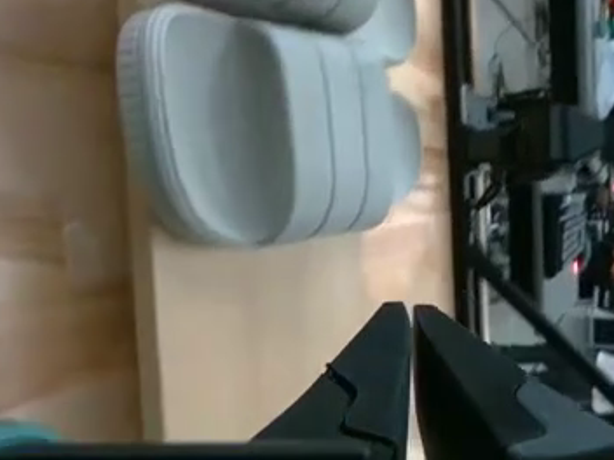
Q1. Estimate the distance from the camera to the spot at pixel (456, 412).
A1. ~72mm

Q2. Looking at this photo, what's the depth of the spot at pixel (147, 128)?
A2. ~207mm

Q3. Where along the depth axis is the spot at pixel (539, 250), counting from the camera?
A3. ~989mm

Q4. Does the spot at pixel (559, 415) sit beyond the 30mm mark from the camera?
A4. yep

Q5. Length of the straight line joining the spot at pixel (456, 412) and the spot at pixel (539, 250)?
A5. ~1002mm

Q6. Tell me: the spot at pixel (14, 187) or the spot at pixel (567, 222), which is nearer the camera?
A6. the spot at pixel (14, 187)

